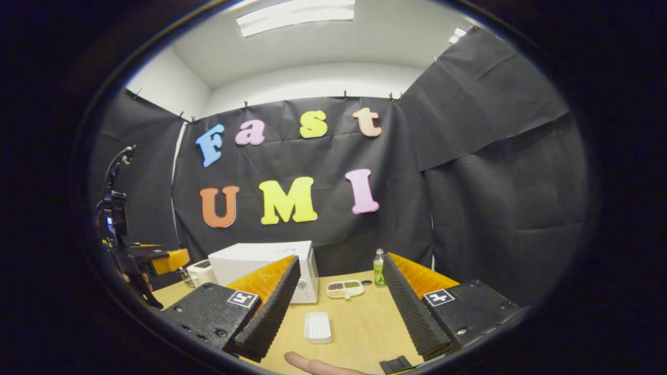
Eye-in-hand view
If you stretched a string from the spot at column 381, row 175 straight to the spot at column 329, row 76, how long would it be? 1451 mm
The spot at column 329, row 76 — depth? 1440 mm
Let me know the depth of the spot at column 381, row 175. 985 mm
